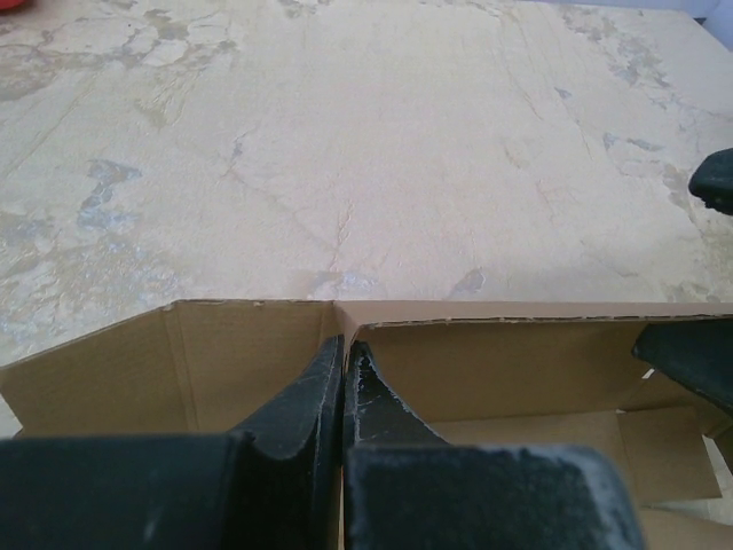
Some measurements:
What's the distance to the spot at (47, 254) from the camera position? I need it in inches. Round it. 10 inches
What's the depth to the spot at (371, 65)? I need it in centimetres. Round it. 41 centimetres
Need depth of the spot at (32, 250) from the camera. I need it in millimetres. 247 millimetres
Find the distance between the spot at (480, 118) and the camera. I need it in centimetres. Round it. 40 centimetres
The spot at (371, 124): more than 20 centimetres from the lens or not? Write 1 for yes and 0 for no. 1
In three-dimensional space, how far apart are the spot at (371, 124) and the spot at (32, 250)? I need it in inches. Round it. 10 inches
